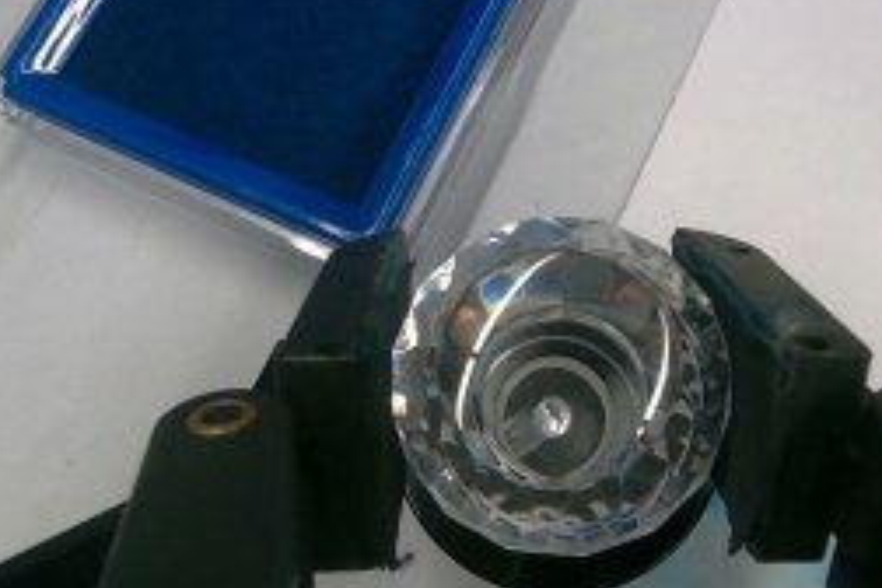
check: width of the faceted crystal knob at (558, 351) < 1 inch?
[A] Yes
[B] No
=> B
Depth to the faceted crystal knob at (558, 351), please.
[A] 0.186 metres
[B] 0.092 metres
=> B
